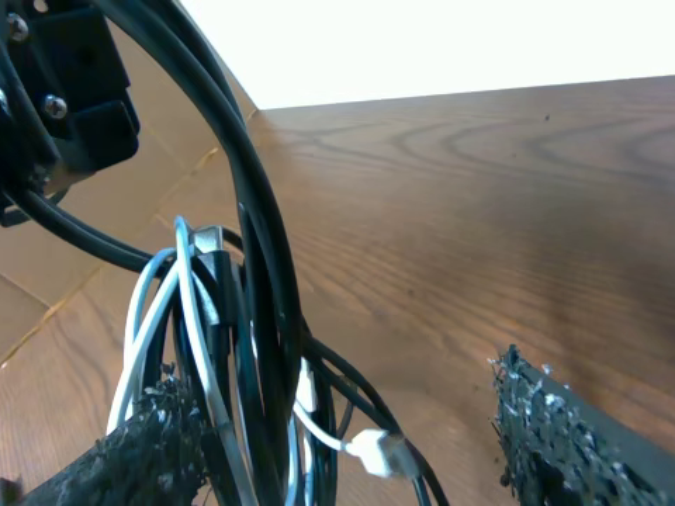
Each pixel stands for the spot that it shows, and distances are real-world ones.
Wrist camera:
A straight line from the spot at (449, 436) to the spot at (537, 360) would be 8.2 cm long.
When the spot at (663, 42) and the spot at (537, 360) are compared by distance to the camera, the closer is the spot at (537, 360).
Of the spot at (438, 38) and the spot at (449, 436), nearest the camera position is the spot at (449, 436).
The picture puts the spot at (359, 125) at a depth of 71.2 cm.
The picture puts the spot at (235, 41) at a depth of 88.0 cm.
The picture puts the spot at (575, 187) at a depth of 40.7 cm.
